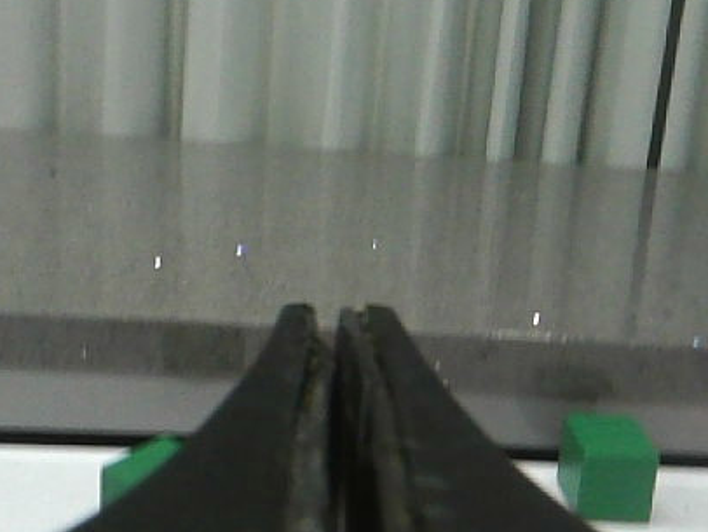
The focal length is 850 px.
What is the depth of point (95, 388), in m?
0.59
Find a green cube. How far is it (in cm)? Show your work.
Location: (607, 454)
Endpoints: (603, 518), (612, 415)
Span in the image = √((612 − 603)² + (518 − 415)²) = 103 px
Real span ≈ 6.6 cm
Depth = focal length × real span ÷ span in the image = 850 × 6.6 ÷ 103 = 54.5 cm
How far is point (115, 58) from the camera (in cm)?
116.9
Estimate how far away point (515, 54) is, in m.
1.20
